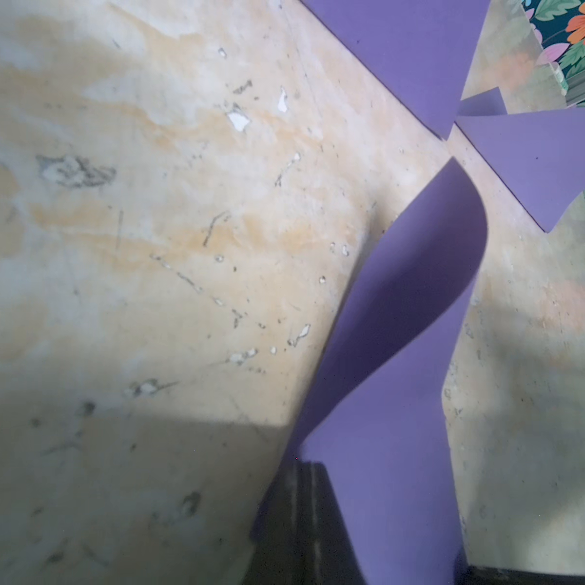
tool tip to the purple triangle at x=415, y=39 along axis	154 mm
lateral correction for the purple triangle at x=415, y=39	right
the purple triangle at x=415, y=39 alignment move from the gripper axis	right 58 mm / up 123 mm
